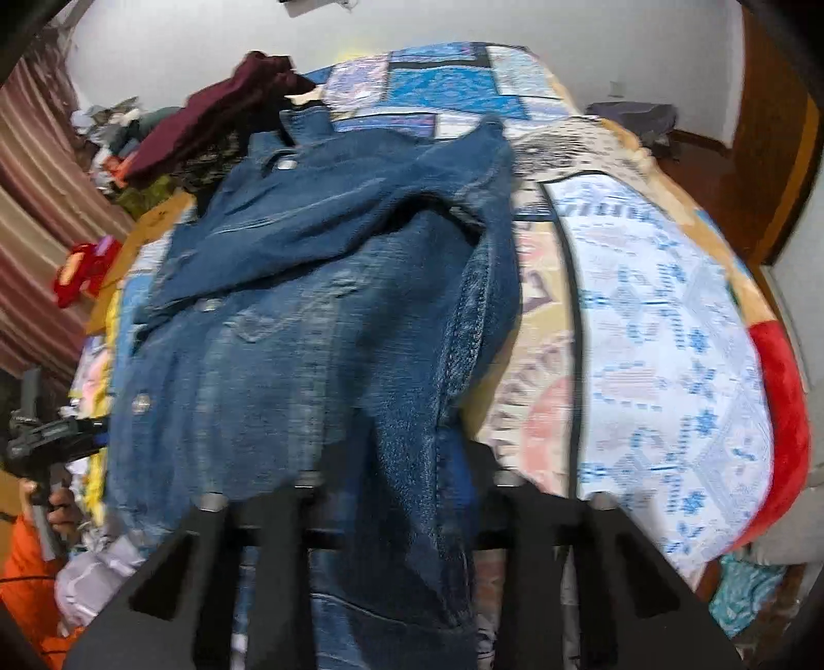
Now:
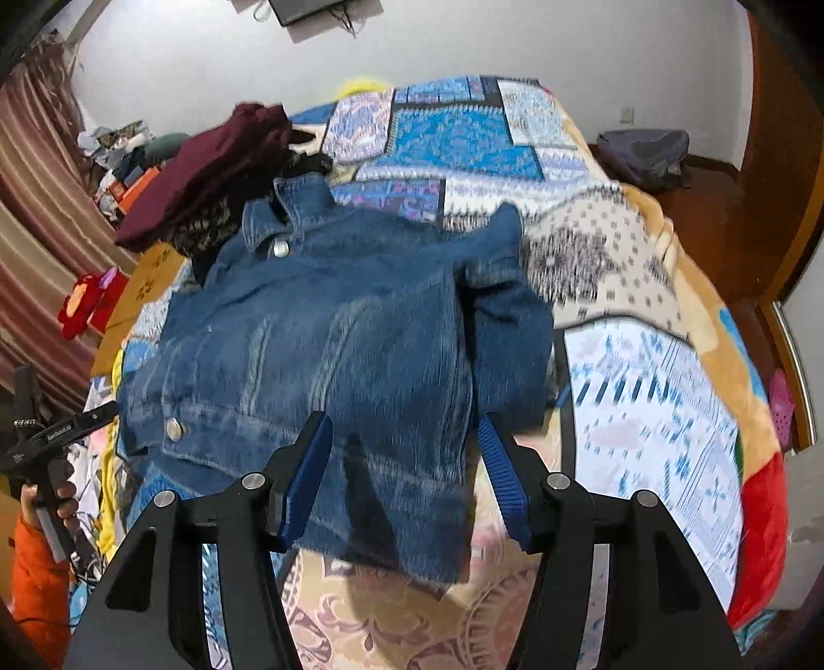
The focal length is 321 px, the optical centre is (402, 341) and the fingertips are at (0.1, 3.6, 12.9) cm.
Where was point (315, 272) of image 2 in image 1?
[319, 172]
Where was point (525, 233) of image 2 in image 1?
[511, 145]
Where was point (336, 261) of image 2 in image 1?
[339, 163]
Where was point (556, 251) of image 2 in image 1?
[537, 144]
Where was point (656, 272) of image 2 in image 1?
[630, 166]
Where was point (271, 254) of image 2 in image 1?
[276, 169]
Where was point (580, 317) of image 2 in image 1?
[559, 175]
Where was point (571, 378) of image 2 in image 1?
[555, 204]
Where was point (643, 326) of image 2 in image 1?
[616, 181]
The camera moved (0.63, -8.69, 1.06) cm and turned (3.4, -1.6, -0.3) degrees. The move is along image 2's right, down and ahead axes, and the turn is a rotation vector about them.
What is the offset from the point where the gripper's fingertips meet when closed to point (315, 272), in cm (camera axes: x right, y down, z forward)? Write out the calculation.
Match in image 1: (319, 172)
Lens distortion: too large to triangulate
Estimated depth ≈ 28.8 cm
Right of the camera ≈ -8.2 cm
Down from the camera ≈ -6.5 cm
From the fingertips = (right, down, depth) − fingertips = (-8.2, -6.5, 28.8) − (0.1, 3.6, 12.9) = (-8.3, -10.1, 15.9) cm
Between the fingers? no
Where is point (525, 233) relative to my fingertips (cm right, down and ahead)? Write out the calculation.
Match in image 1: (511, 145)
Lens distortion: too large to triangulate
Estimated depth ≈ 27.9 cm
Right of the camera ≈ 11.7 cm
Down from the camera ≈ -10.4 cm
From the fingertips = (right, down, depth) − fingertips = (11.7, -10.4, 27.9) − (0.1, 3.6, 12.9) = (11.6, -14.0, 15.0) cm
Between the fingers? no
